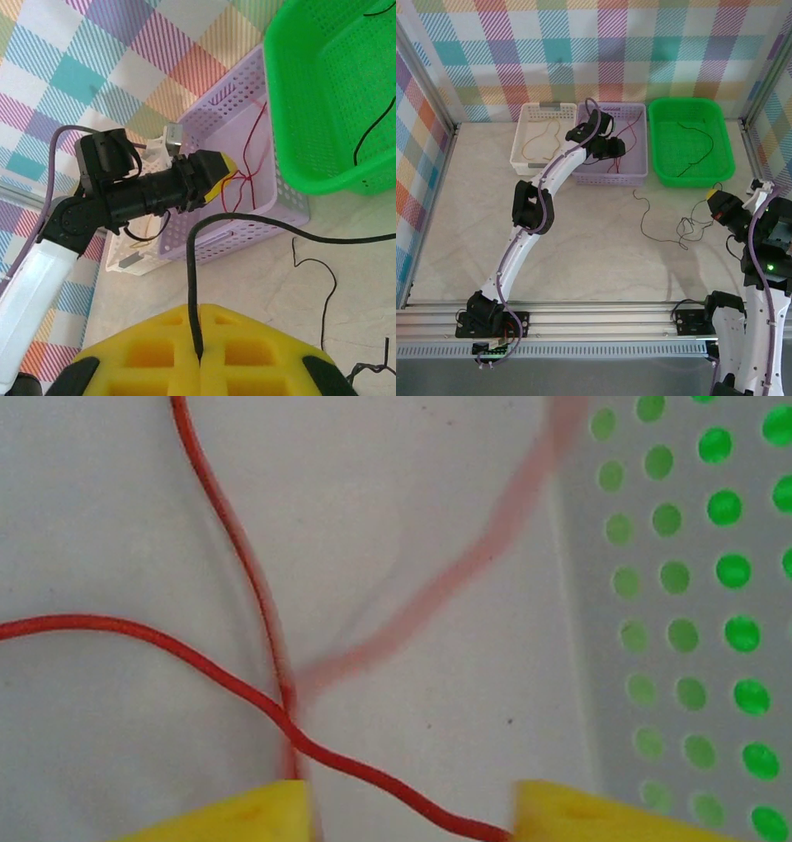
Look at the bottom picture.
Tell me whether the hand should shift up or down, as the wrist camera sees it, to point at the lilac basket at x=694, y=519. Seen from the hand camera, aiming at the lilac basket at x=694, y=519 calls for a shift up.
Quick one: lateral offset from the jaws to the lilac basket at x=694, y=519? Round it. Compared with the fingertips, the lilac basket at x=694, y=519 sits off to the side by 0.07 m to the right.
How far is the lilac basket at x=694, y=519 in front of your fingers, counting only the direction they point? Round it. The along-axis distance from the fingertips to the lilac basket at x=694, y=519 works out to 0.07 m.
